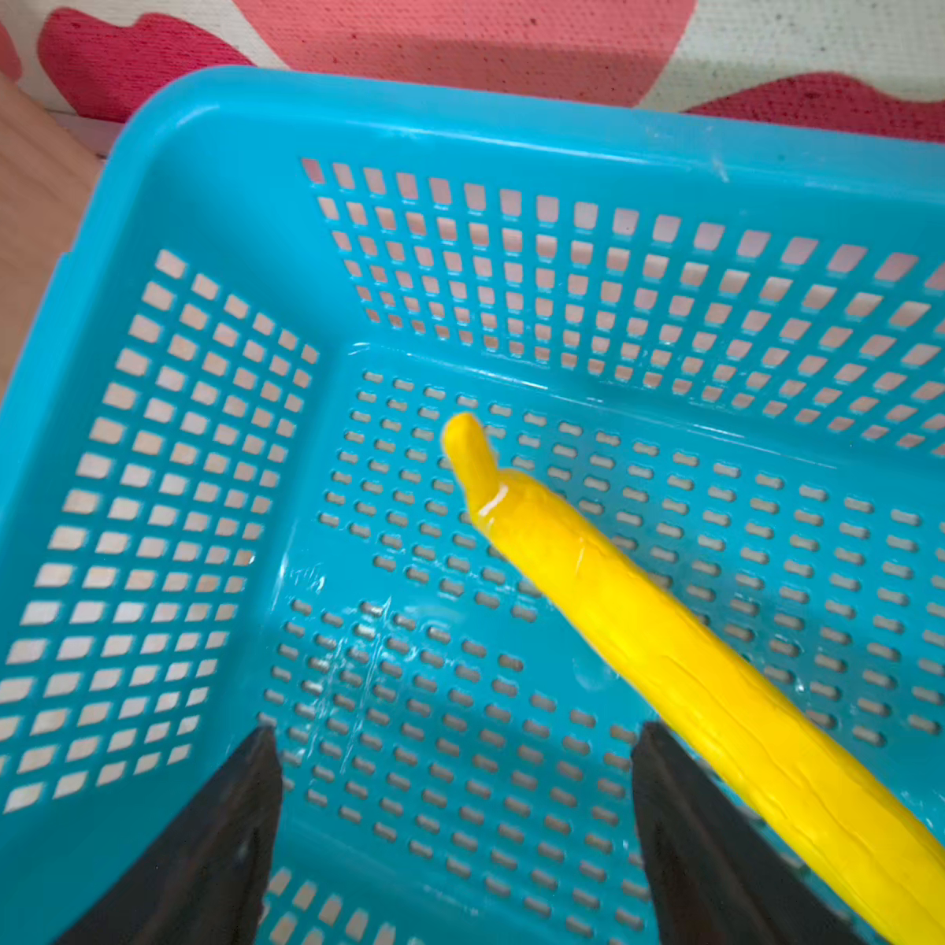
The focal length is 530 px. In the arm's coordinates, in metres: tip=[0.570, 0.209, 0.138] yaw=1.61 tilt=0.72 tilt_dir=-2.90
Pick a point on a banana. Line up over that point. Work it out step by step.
Banana: at (673, 646)
Going straight down, the gripper lands at: (504, 671)
Offset right in the image: about 0.055 m
Offset up in the image: about 0.013 m
Image right, in the arm's axes = (cos(yaw), sin(yaw)) = (cos(1.61), sin(1.61)) = (-0.039, 0.999)
Image up, in the arm's axes = (-sin(yaw), cos(yaw)) = (-0.999, -0.039)
Move = offset right * image right + offset up * image up = 0.055 * (-0.039, 0.999) + 0.013 * (-0.999, -0.039) = (-0.015, 0.054) m
New position = tip + move = (0.570, 0.209) + (-0.015, 0.054) = (0.555, 0.263) m
Distance to move = sqrt((-0.015)^2 + 0.054^2) = 0.056 m
Already lined up (within 0.02 m)? 0.056 >= 0.02, so no
